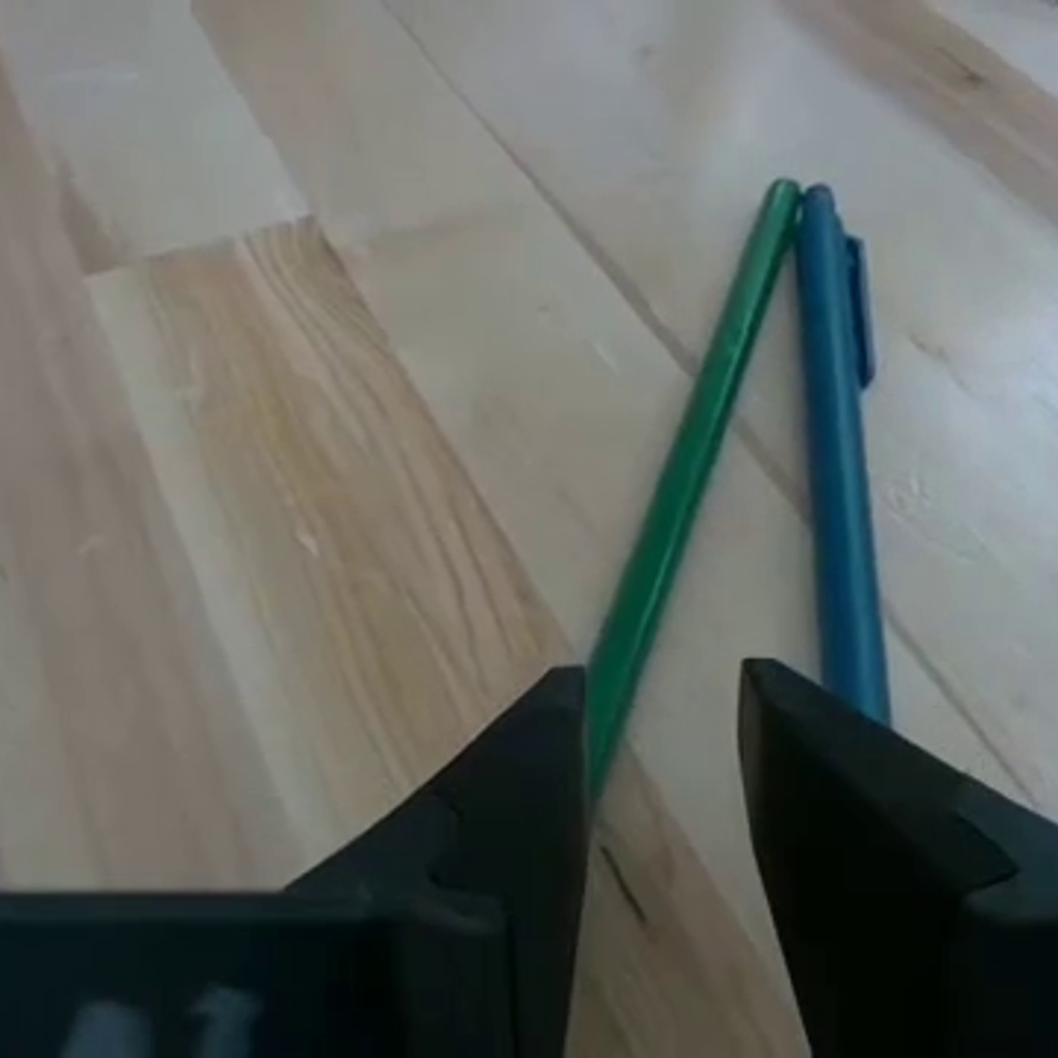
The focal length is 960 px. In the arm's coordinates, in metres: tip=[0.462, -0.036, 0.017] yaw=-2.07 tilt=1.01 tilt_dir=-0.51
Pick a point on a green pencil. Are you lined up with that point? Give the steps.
Green pencil: pixel (686, 474)
Spot straight below the gripper: (643, 779)
Gap right in the image ~ 0.008 m
Gap up in the image ~ 0.050 m
Image right, in the arm's axes = (cos(yaw), sin(yaw)) = (cos(-2.07), sin(-2.07)) = (-0.479, -0.878)
Image up, in the arm's axes = (-sin(yaw), cos(yaw)) = (0.878, -0.479)
Move = gap right * image right + gap up * image up = 0.008 * (-0.479, -0.878) + 0.050 * (0.878, -0.479) = (0.040, -0.031) m
New position = tip + move = (0.462, -0.036) + (0.040, -0.031) = (0.502, -0.067) m
Length of the move = sqrt(0.040**2 + (-0.031)**2) = 0.051 m
Lined up (within 0.02 m)? 0.051 >= 0.02, so no
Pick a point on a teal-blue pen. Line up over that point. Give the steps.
Teal-blue pen: pixel (833, 442)
Spot straight below the gripper: (643, 779)
Gap right in the image ~ 0.033 m
Gap up in the image ~ 0.057 m
Image right, in the arm's axes = (cos(yaw), sin(yaw)) = (cos(-2.07), sin(-2.07)) = (-0.479, -0.878)
Image up, in the arm's axes = (-sin(yaw), cos(yaw)) = (0.878, -0.479)
Move = gap right * image right + gap up * image up = 0.033 * (-0.479, -0.878) + 0.057 * (0.878, -0.479) = (0.034, -0.056) m
New position = tip + move = (0.462, -0.036) + (0.034, -0.056) = (0.496, -0.092) m
Length of the move = sqrt(0.034**2 + (-0.056)**2) = 0.066 m
Lined up before the move (within 0.02 m)? 0.066 >= 0.02, so no
